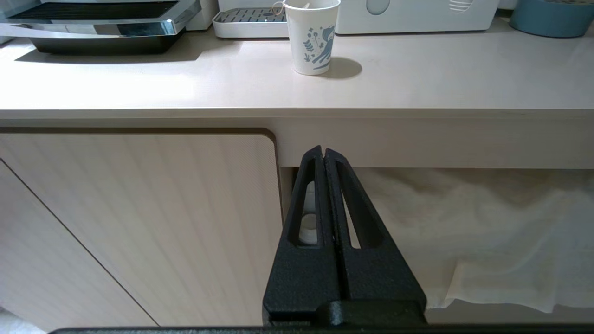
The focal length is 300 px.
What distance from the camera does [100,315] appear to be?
847mm

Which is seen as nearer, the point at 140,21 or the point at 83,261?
the point at 140,21

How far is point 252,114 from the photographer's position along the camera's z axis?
37.4 centimetres

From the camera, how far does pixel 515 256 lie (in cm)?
67.0

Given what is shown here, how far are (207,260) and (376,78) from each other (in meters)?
0.466

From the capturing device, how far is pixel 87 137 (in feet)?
1.321

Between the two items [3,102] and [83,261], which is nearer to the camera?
[3,102]

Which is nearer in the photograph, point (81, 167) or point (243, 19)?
point (81, 167)

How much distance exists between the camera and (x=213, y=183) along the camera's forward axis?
1.483 feet

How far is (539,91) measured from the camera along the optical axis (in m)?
0.385

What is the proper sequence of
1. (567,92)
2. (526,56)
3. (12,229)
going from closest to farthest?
1. (567,92)
2. (526,56)
3. (12,229)

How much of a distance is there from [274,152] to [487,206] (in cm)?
50.1

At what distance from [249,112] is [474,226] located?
567 mm

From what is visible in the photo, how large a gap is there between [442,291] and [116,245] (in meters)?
0.712

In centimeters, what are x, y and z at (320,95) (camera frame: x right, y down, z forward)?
(2.8, -9.5, 38.7)

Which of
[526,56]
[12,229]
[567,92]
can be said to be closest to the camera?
[567,92]

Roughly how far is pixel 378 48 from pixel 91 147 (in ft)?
1.503

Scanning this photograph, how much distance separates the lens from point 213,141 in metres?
0.397

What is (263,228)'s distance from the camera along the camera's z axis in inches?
20.60

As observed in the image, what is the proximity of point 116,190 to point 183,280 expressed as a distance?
300 millimetres

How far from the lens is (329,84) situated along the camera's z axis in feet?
1.336

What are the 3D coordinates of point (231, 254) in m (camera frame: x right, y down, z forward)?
(-0.131, 0.166, 0.586)

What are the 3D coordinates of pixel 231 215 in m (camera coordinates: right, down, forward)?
(-0.112, 0.078, 0.503)
